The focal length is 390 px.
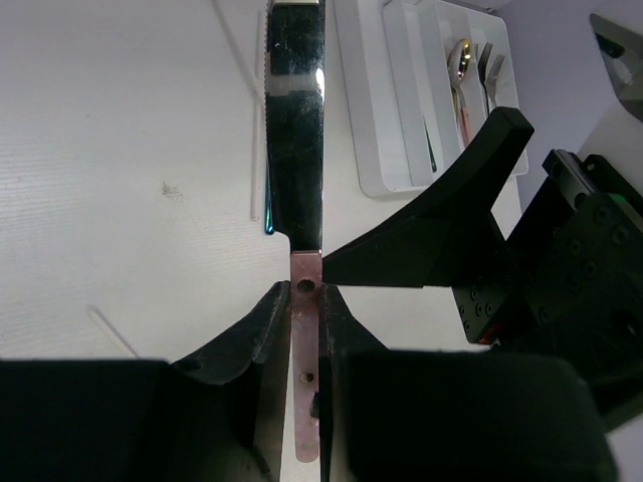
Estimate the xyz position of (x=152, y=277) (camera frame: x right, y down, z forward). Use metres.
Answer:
(-0.148, 0.027, 0.349)

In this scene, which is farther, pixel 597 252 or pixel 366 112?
pixel 366 112

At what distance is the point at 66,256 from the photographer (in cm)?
31.3

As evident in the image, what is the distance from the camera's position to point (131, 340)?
337mm

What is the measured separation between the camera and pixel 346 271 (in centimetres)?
19.8

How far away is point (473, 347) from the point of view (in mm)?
602

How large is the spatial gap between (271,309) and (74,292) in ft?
0.90

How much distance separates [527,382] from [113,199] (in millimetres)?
363

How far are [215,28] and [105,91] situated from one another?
0.13m

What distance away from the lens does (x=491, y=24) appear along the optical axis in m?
0.65

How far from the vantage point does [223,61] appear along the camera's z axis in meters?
0.40

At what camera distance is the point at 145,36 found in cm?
35.7

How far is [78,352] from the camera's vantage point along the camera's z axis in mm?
314

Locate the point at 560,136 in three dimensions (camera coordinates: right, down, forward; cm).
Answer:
(42.5, -19.5, 68.1)

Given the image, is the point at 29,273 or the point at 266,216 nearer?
the point at 29,273

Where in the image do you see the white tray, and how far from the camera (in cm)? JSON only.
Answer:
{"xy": [367, 151], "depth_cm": 47.6}

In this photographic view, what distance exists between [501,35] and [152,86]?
0.59m

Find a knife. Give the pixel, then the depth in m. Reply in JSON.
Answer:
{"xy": [293, 132], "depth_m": 0.118}

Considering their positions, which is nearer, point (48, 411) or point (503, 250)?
point (48, 411)
